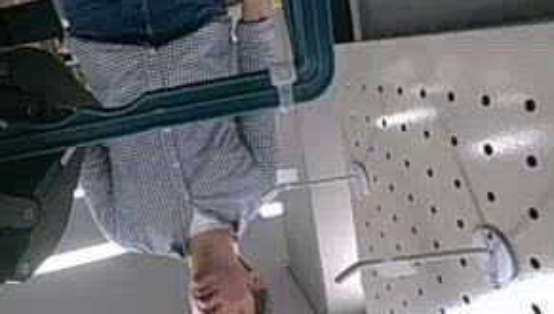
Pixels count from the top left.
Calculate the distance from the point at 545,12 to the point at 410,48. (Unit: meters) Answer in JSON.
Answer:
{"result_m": 0.087}
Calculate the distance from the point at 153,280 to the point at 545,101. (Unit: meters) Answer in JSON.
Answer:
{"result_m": 3.619}
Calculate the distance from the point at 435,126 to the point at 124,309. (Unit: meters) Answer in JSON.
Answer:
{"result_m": 3.372}
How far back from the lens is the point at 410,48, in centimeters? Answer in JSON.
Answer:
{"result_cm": 28.7}
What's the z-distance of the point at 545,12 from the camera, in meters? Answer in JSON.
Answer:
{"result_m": 0.214}
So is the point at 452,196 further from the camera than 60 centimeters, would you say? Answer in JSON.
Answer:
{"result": false}
